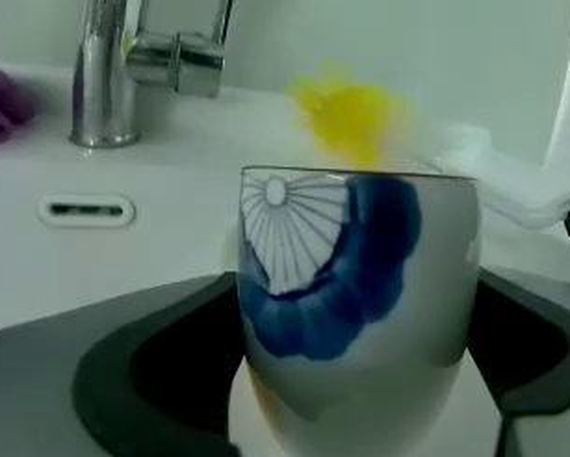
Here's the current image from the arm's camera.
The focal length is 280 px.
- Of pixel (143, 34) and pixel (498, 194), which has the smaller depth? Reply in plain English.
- Pixel (143, 34), by the look of it.
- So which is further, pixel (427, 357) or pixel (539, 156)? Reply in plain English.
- It would be pixel (539, 156).
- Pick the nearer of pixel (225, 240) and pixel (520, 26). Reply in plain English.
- Pixel (225, 240), by the look of it.
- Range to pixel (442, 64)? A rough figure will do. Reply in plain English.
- It's 444 mm away.
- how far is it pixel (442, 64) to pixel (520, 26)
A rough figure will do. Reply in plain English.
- Somewhere around 366 mm.
